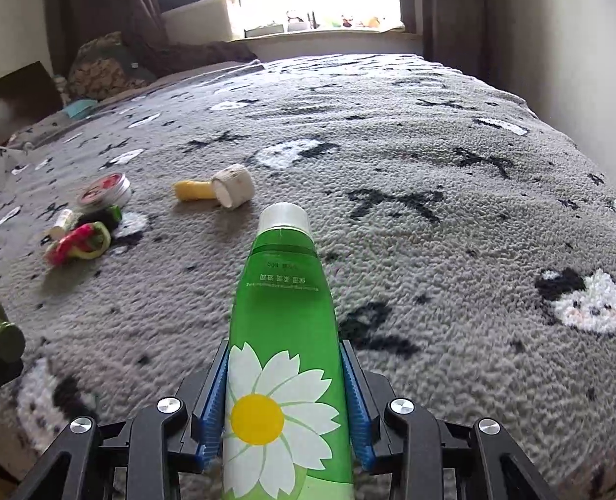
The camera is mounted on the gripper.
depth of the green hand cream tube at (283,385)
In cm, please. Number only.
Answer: 9.5
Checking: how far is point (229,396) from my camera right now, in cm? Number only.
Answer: 9.2
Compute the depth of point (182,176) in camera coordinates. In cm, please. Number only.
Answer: 32.5
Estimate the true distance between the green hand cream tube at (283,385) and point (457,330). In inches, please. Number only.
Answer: 4.0
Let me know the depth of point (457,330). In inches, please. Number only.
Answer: 5.7
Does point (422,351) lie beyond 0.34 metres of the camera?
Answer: no
